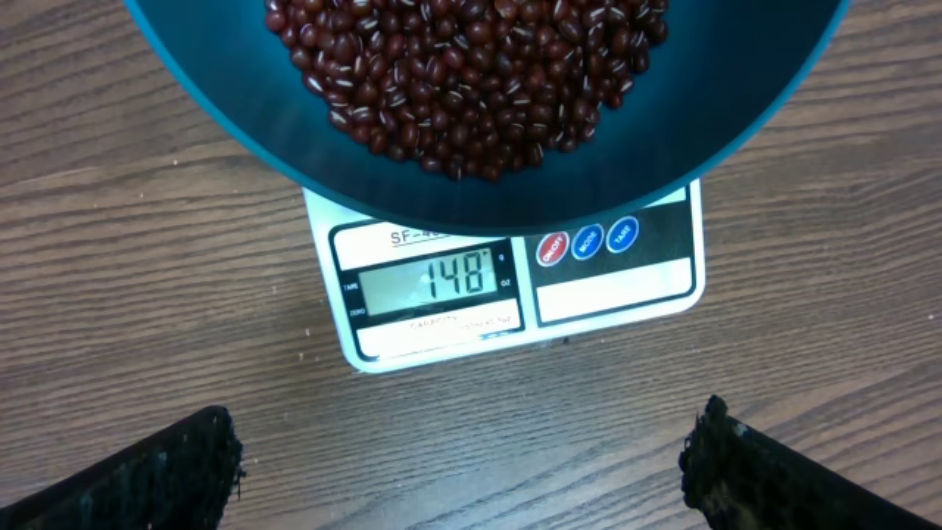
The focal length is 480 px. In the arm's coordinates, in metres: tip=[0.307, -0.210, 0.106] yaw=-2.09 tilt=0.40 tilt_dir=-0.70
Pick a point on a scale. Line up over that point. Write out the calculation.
Scale: at (439, 296)
Going straight down, the gripper lands at: (451, 333)
Gap right in the image ≈ -0.005 m
Gap up in the image ≈ 0.015 m
Image right, in the arm's axes = (cos(yaw), sin(yaw)) = (cos(-2.09), sin(-2.09)) = (-0.496, -0.868)
Image up, in the arm's axes = (-sin(yaw), cos(yaw)) = (0.868, -0.496)
Move = gap right × image right + gap up × image up = -0.005 × (-0.496, -0.868) + 0.015 × (0.868, -0.496) = (0.015, -0.003) m
Target = tip + move = (0.307, -0.210) + (0.015, -0.003) = (0.322, -0.213) m
Length of the move = √(0.015² + (-0.003)²) = 0.015 m
Lined up to begin with (within 0.02 m)? 0.015 < 0.02, so yes
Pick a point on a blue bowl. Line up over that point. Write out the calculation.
Blue bowl: at (738, 56)
Going straight down, the gripper lands at: (451, 333)
Gap right in the image ≈ 0.072 m
Gap up in the image ≈ 0.087 m
Image right, in the arm's axes = (cos(yaw), sin(yaw)) = (cos(-2.09), sin(-2.09)) = (-0.496, -0.868)
Image up, in the arm's axes = (-sin(yaw), cos(yaw)) = (0.868, -0.496)
Move = gap right × image right + gap up × image up = 0.072 × (-0.496, -0.868) + 0.087 × (0.868, -0.496) = (0.040, -0.106) m
Target = tip + move = (0.307, -0.210) + (0.040, -0.106) = (0.347, -0.316) m
Length of the move = √(0.040² + (-0.106)²) = 0.113 m
Lined up to begin with (within 0.02 m)? 0.113 ≥ 0.02, so no
